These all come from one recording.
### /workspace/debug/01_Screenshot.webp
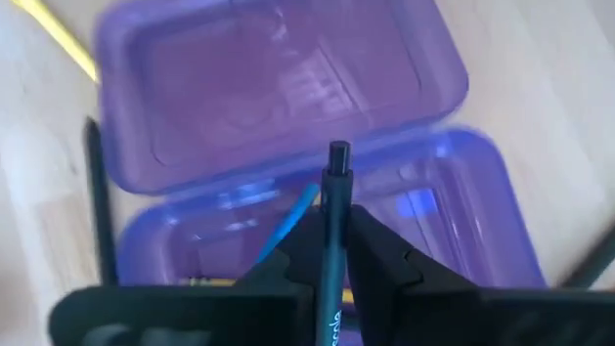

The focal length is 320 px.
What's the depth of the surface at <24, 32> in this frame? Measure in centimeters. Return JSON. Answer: {"result_cm": 22.4}
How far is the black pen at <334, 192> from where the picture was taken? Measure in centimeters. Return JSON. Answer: {"result_cm": 9.6}
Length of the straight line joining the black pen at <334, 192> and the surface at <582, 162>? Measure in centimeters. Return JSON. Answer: {"result_cm": 20.2}
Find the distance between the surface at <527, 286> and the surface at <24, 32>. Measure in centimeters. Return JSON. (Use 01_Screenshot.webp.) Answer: {"result_cm": 37.9}
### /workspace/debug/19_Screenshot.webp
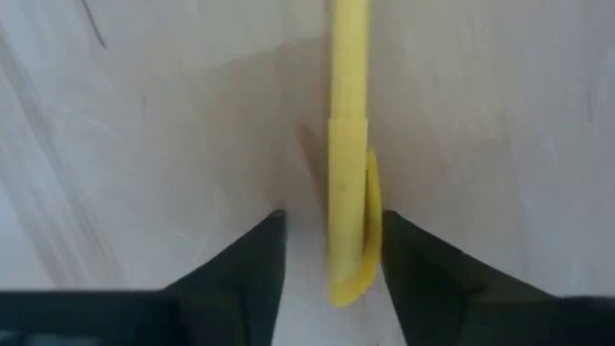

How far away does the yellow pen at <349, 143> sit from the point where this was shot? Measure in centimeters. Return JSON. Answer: {"result_cm": 8.4}
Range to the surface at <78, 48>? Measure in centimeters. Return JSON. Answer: {"result_cm": 8.0}
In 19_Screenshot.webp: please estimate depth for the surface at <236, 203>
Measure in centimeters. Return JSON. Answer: {"result_cm": 9.4}
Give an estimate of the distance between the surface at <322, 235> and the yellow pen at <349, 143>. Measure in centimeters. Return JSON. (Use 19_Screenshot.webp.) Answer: {"result_cm": 3.0}
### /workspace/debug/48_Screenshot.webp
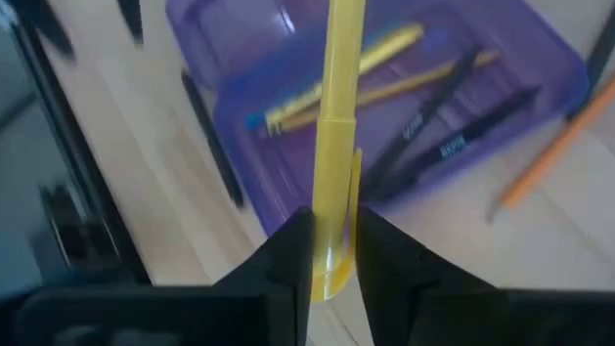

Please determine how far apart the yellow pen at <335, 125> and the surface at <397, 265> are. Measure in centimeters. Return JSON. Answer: {"result_cm": 4.2}
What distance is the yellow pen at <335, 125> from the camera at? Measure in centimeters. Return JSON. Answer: {"result_cm": 9.1}
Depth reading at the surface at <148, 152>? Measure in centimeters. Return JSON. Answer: {"result_cm": 28.7}
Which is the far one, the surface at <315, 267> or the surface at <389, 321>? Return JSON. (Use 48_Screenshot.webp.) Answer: {"result": "surface at <315, 267>"}
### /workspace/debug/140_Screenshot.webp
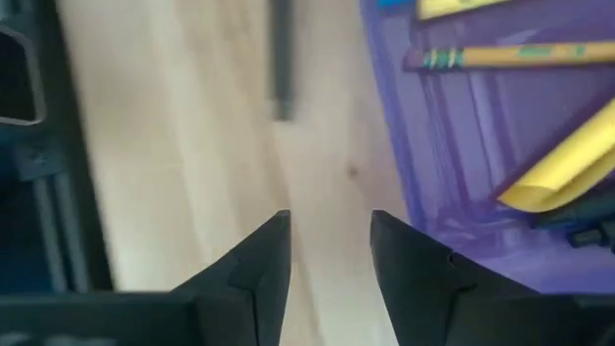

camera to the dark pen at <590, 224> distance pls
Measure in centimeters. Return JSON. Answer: {"result_cm": 11.0}
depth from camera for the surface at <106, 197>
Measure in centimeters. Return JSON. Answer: {"result_cm": 14.4}
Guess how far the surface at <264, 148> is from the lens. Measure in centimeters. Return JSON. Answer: {"result_cm": 12.9}
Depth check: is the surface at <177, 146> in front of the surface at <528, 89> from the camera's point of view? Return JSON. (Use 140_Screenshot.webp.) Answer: {"result": false}
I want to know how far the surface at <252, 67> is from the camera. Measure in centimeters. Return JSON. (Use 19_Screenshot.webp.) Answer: {"result_cm": 8.3}
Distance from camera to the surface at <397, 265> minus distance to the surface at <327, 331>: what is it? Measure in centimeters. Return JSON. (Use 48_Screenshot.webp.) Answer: {"result_cm": -15.0}
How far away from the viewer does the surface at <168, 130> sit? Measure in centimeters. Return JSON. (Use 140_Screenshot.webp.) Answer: {"result_cm": 13.9}
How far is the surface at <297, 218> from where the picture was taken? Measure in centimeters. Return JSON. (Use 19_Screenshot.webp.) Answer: {"result_cm": 9.5}
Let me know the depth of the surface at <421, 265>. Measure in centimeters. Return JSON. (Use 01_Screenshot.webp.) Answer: {"result_cm": 6.7}
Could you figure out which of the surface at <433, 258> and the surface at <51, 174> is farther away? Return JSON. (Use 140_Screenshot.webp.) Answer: {"result": "surface at <51, 174>"}
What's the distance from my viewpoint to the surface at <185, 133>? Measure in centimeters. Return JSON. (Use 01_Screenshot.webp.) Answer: {"result_cm": 21.1}
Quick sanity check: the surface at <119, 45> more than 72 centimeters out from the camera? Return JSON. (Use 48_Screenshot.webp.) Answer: {"result": false}
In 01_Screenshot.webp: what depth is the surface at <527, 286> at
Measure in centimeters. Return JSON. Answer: {"result_cm": 19.3}
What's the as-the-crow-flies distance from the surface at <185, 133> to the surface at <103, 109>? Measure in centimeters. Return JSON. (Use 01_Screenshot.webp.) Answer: {"result_cm": 6.1}
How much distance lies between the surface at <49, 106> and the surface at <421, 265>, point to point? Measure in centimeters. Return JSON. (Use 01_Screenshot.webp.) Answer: {"result_cm": 26.0}
